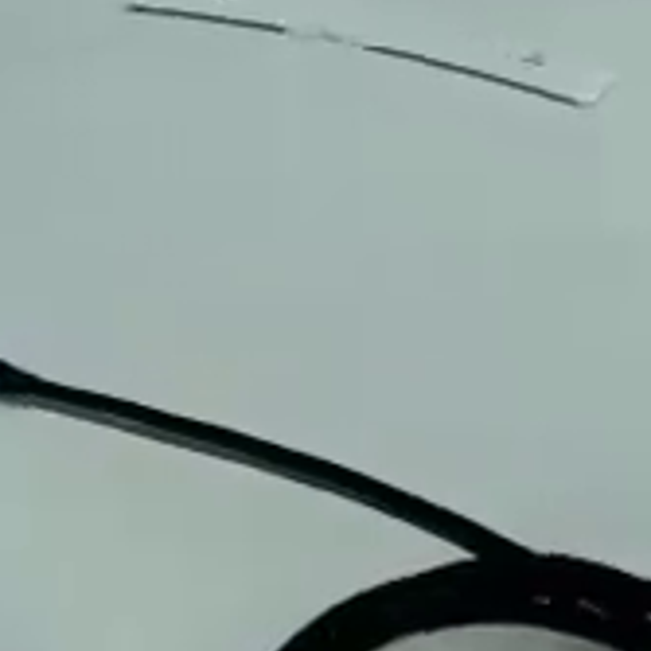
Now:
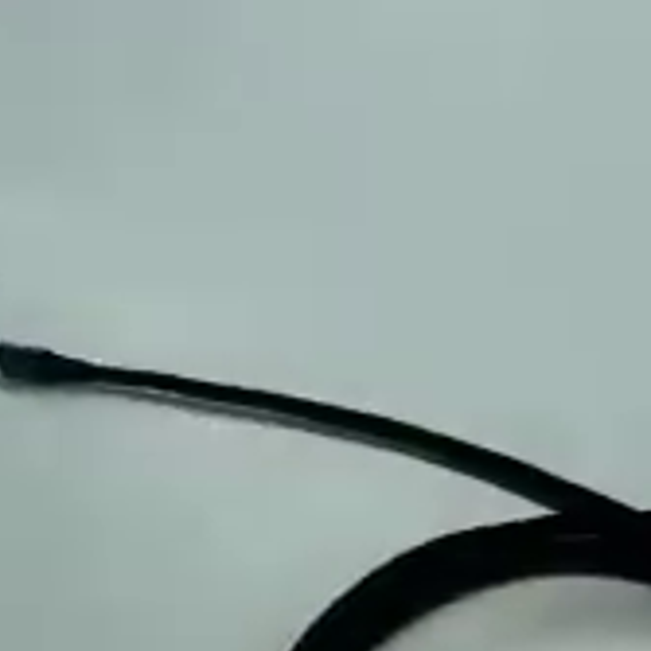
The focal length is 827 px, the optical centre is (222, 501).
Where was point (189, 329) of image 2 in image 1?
out of view
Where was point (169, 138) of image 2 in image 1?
out of view
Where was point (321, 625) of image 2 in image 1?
moved
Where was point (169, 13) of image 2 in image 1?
out of view
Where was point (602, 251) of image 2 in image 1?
out of view
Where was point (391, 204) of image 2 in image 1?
out of view
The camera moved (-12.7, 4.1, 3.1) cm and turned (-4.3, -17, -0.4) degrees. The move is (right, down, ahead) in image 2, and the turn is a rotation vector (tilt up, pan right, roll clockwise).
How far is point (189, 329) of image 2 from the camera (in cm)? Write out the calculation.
Match in image 1: out of view, so can't triangulate
Depth ≈ 23.1 cm
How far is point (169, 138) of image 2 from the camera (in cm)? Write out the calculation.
Match in image 1: out of view, so can't triangulate
Depth ≈ 30.7 cm
